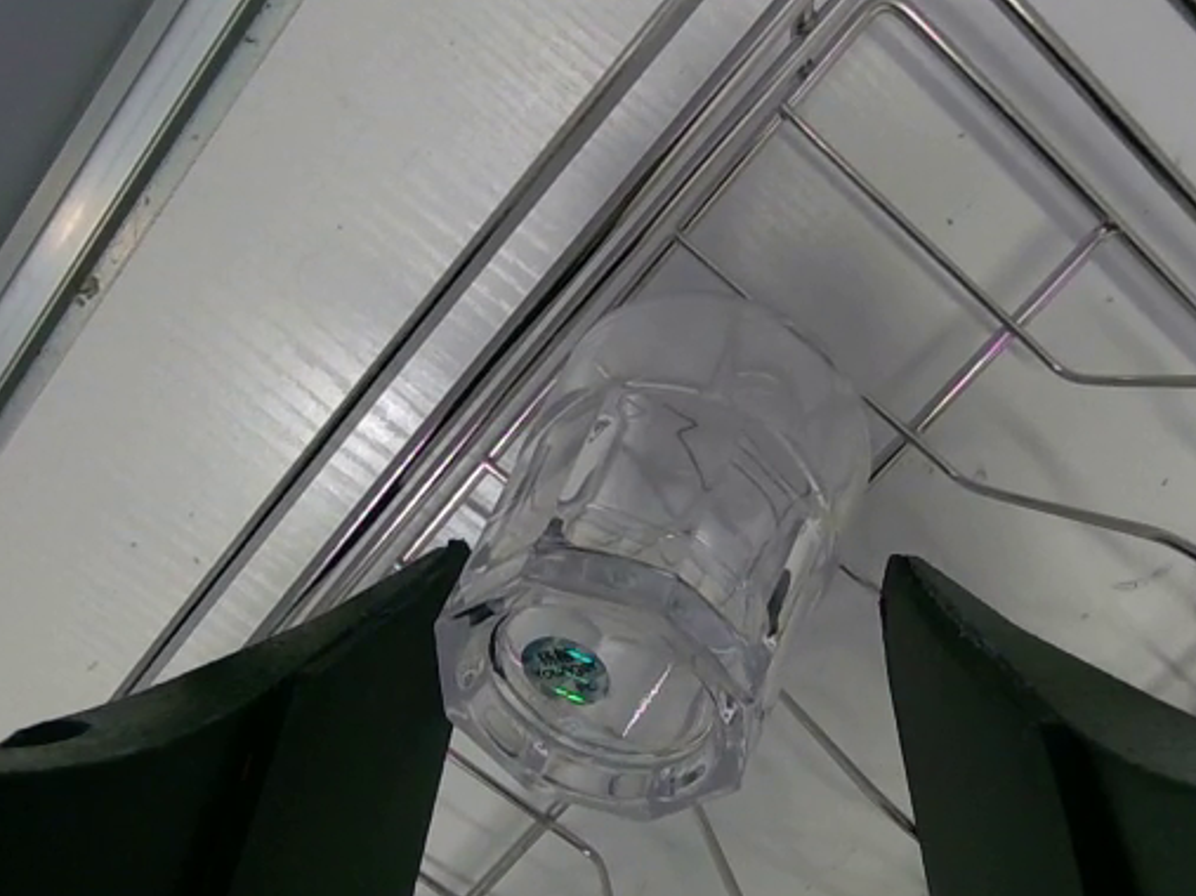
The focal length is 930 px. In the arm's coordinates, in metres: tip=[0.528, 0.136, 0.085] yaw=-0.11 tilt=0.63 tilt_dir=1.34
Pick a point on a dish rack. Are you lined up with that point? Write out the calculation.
Dish rack: at (687, 220)
Where the gripper would land, going straight down: (676, 570)
Error right in the image ≈ 0.005 m
Error up in the image ≈ 0.055 m
Image right, in the arm's axes = (cos(yaw), sin(yaw)) = (cos(-0.11), sin(-0.11)) = (0.994, -0.110)
Image up, in the arm's axes = (-sin(yaw), cos(yaw)) = (0.110, 0.994)
Move = error right × image right + error up × image up = 0.005 × (0.994, -0.110) + 0.055 × (0.110, 0.994) = (0.011, 0.054) m
Goal = tip + move = (0.528, 0.136) + (0.011, 0.054) = (0.539, 0.190) m
Length of the move = √(0.011² + 0.054²) = 0.055 m
Lined up (within 0.02 m)? 0.055 ≥ 0.02, so no
